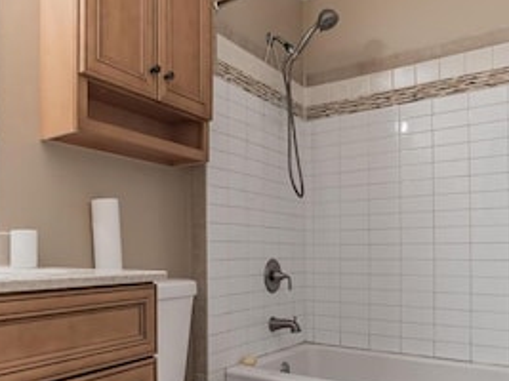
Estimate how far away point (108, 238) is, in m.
1.690
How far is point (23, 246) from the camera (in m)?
1.437
